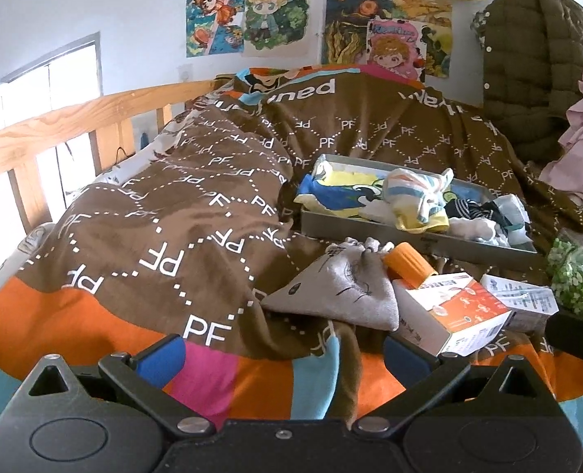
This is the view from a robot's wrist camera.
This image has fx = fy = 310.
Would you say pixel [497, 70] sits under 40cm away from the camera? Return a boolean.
false
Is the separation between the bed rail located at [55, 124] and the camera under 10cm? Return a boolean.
false
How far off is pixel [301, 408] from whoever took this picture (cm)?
17.3cm
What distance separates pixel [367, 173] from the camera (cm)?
58.5cm
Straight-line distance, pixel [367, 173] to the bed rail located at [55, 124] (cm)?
55.3cm
